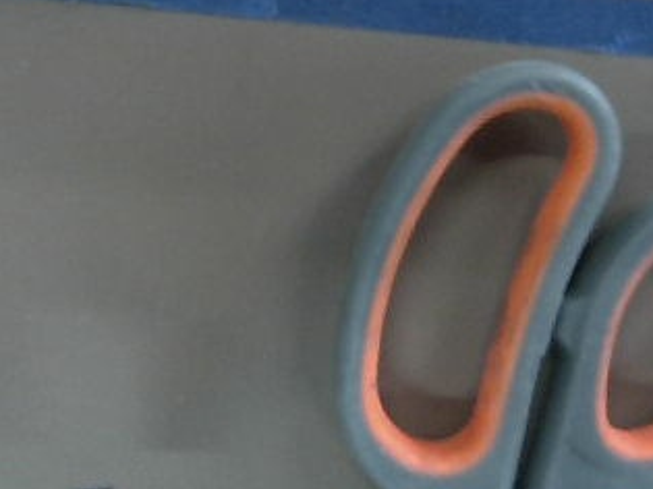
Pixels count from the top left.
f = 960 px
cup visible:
0
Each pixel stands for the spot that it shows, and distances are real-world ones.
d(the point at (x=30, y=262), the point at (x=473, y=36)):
0.083 metres
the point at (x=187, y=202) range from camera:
0.161 metres
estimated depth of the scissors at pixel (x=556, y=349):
0.168 metres
